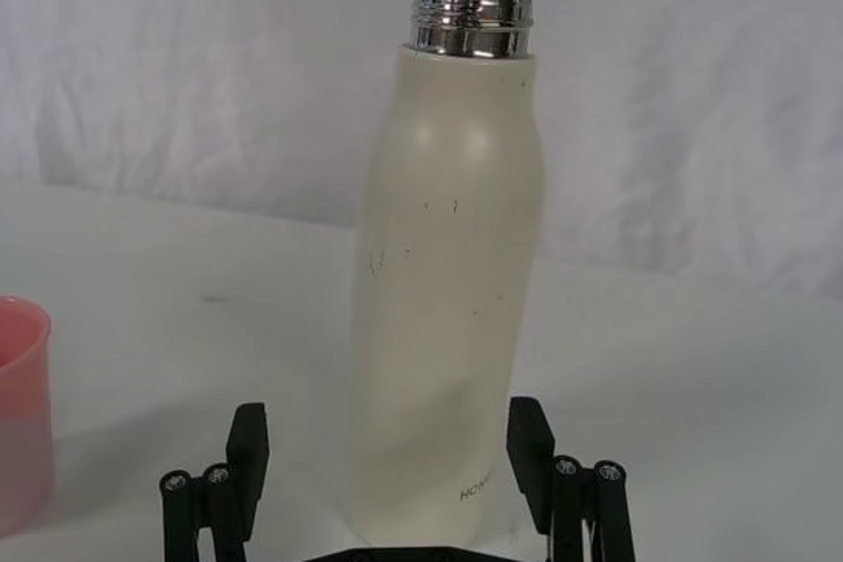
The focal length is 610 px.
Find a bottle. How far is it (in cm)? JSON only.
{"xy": [446, 236], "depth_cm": 19.2}
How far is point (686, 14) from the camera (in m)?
0.511
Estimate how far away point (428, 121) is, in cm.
19.0
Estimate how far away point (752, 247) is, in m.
0.567
